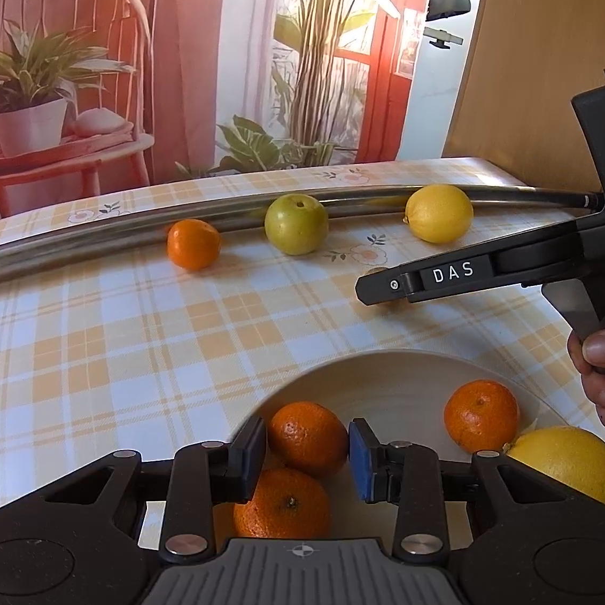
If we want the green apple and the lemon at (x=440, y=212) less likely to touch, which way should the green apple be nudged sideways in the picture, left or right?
left
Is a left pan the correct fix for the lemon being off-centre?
no
